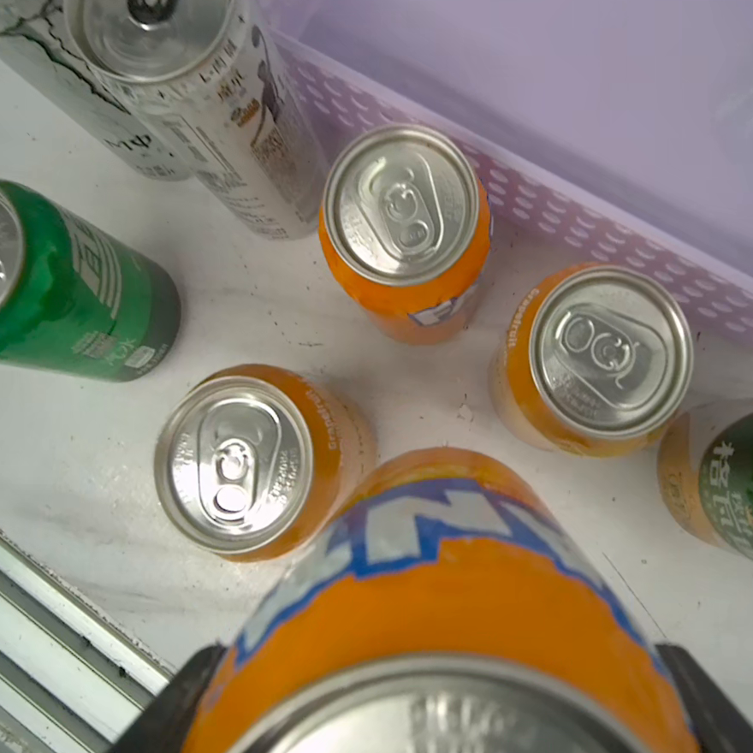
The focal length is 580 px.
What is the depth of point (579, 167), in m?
0.32
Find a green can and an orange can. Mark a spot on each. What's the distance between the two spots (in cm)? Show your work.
Green can: pixel (14, 287), depth ≈ 20.4 cm
Orange can: pixel (403, 212), depth ≈ 20.3 cm
Gap in the image plane ≈ 14.0 cm
Depth gap = 20.4 − 20.3 = 0.1 cm
Total distance = √(gap in the image plane² + depth gap²) = √(14.0² + 0.1²) = 14.0 cm
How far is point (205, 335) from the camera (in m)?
0.32
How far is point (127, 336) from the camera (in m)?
0.27
